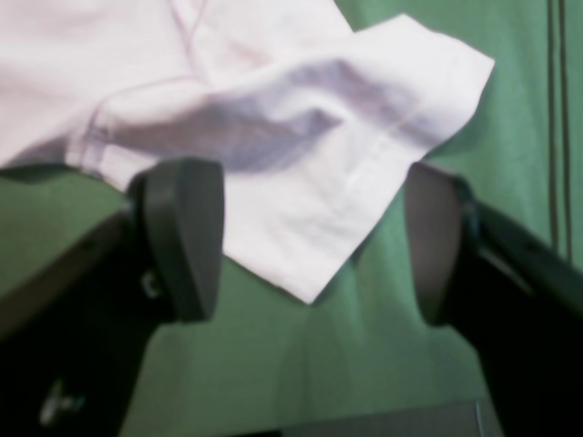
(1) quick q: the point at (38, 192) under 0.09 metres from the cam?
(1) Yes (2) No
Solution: 2
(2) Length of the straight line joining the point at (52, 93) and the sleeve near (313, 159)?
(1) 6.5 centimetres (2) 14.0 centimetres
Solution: 2
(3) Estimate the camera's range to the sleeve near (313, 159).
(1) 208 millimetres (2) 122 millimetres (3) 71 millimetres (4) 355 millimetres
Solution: 1
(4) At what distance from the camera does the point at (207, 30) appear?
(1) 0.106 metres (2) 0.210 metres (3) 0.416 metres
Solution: 2
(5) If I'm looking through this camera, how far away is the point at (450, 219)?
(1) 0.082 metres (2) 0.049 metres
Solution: 1
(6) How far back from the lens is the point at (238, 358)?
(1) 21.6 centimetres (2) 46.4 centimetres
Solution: 1
